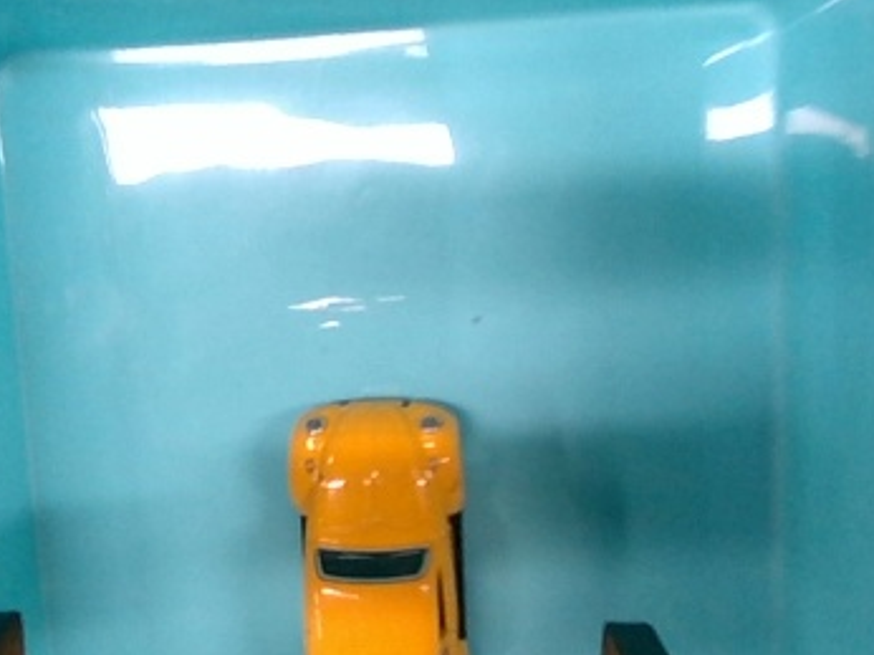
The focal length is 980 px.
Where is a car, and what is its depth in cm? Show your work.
Pixel: (377, 466)
Opposite edges: (304, 587), (463, 582)
Size in pixels = sqrt((463 - 304)**2 + (587 - 582)**2) = 159 px
Real size ~ 4.3 cm
Distance = focal length * real size / size in pixels = 980 * 4.3 / 159 = 26.5 cm
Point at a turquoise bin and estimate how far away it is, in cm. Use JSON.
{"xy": [625, 155], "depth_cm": 26.9}
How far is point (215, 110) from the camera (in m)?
0.28
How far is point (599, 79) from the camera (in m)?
0.27
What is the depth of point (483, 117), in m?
0.27
